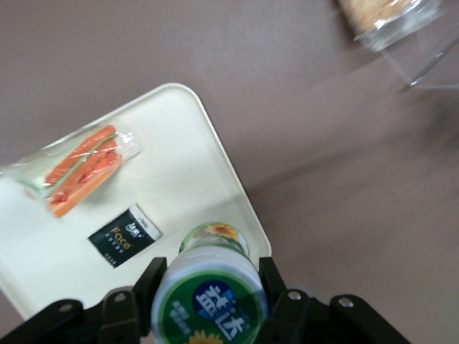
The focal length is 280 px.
### gripper aperture needed for the black packet at pixel (124,235)? A rough figure will do. Don't use digits.
fifty-two millimetres

### which one is more distant the black packet at pixel (124,235) or the sandwich at pixel (75,170)
the black packet

### Which is farther away in this picture, the tray at pixel (171,157) or the green gum at pixel (209,289)?
the tray

### Could you tell me how long the black packet at pixel (124,235) is in the real world? A rough figure will do. Don't use digits.
seventy-four millimetres

### How far do you reckon the black packet at pixel (124,235) is from the green gum at pixel (209,289)? A rough figure will do. Don't use digits.
two hundred fifty-six millimetres

### Estimate the real-world distance between the sandwich at pixel (75,170) and the tray at pixel (171,157). A rough figure will do. Don't use digits.
one hundred eight millimetres

